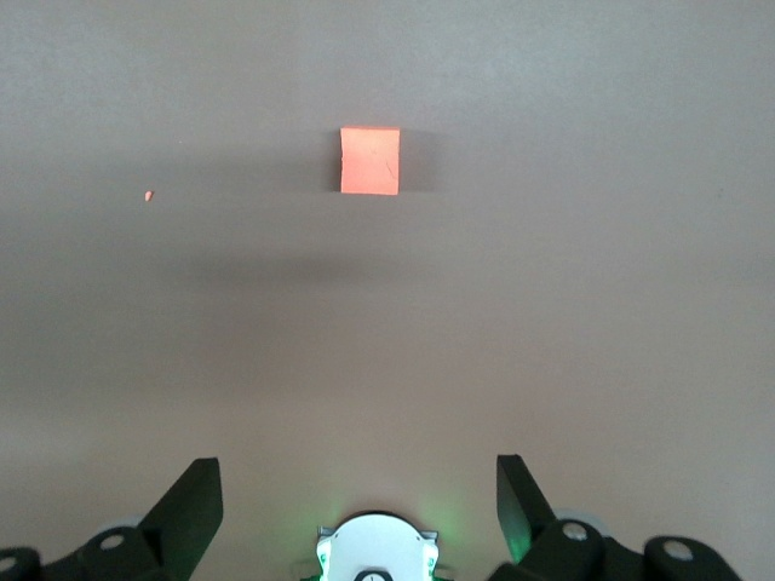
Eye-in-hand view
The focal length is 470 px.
<question>What's the grasp width for the orange block? Use millimeters. Digits only.</question>
<answer>58</answer>
<question>What is the distance between the camera and the orange block? Use millimeters. Digits only.</question>
<answer>488</answer>
